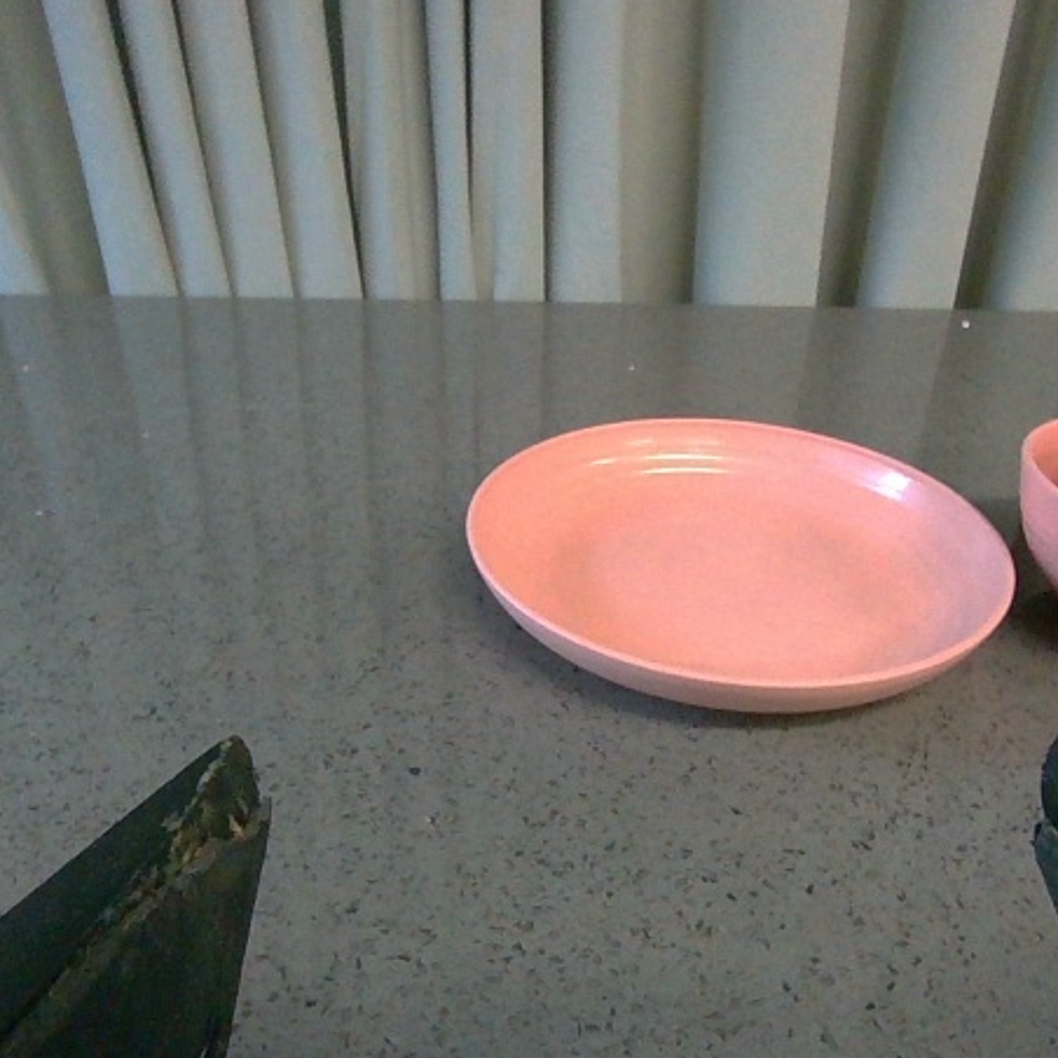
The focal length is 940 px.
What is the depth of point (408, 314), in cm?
68.0
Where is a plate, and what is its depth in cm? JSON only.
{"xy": [740, 565], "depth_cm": 36.0}
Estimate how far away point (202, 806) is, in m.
0.084
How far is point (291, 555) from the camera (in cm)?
37.5
